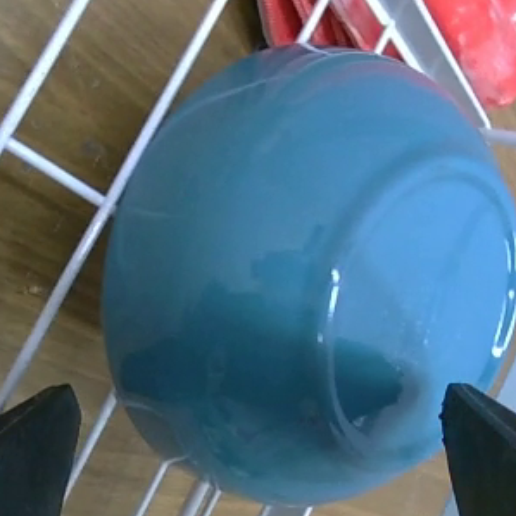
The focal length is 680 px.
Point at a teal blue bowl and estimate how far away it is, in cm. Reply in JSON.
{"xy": [311, 271], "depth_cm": 12.5}
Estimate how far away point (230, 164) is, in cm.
12.9
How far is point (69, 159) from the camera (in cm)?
18.0
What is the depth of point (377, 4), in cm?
18.2
